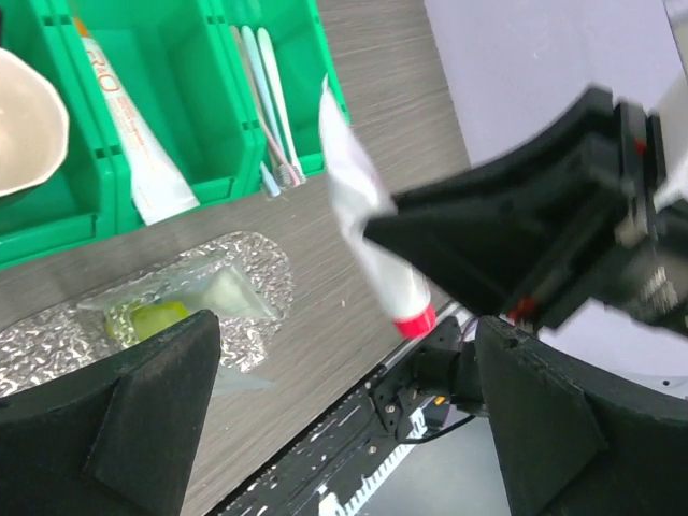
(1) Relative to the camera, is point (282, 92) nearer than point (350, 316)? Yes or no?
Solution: yes
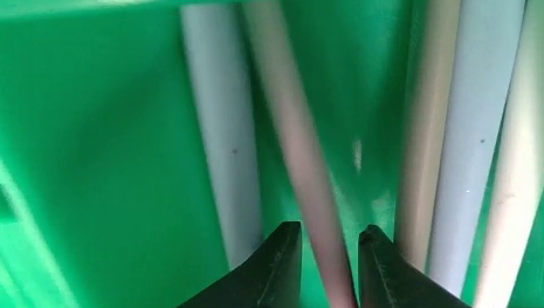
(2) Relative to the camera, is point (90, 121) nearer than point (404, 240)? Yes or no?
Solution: yes
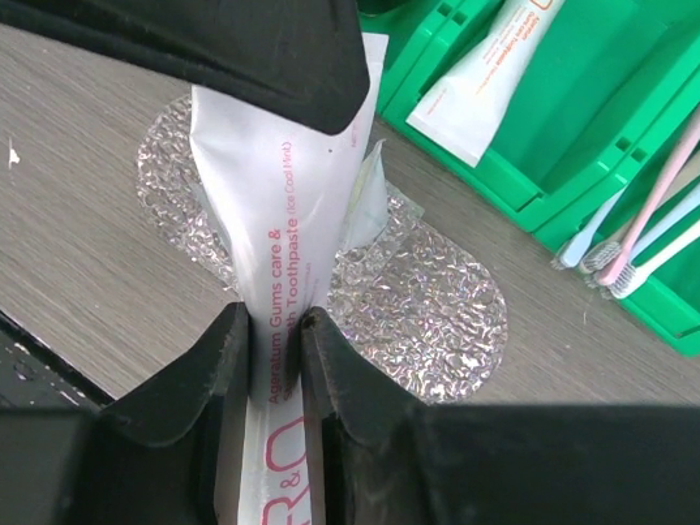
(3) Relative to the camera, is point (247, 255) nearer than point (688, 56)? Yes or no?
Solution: yes
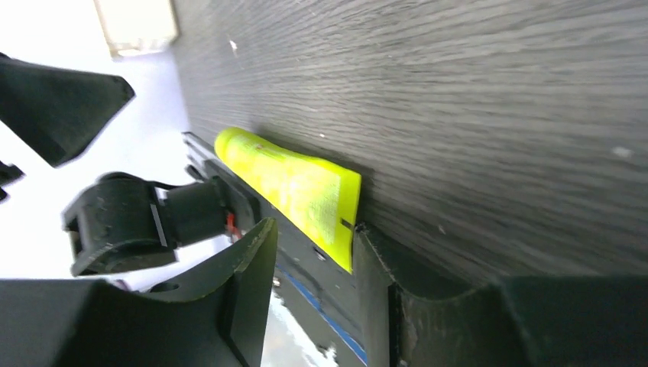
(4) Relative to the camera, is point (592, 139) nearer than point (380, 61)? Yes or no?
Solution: yes
